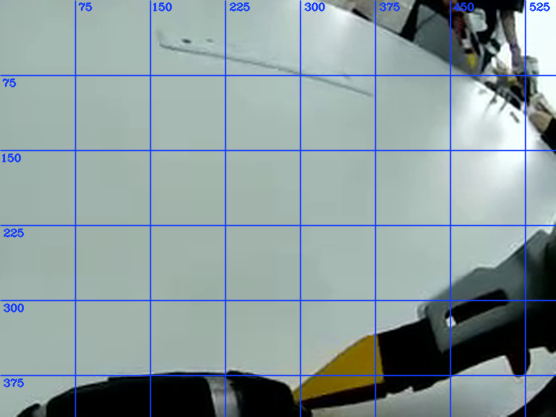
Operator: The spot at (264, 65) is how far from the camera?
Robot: approx. 18.5 inches
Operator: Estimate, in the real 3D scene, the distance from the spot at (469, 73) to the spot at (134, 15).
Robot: approx. 52.1 inches
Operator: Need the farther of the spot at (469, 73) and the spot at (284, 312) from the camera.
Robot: the spot at (469, 73)
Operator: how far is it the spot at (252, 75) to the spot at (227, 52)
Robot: approx. 2.1 inches
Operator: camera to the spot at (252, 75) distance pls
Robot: approx. 17.0 inches
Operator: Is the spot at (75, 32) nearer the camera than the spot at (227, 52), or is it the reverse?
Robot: the spot at (75, 32)
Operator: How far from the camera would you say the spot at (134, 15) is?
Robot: approx. 17.9 inches
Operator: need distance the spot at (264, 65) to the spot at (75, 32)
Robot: approx. 9.0 inches
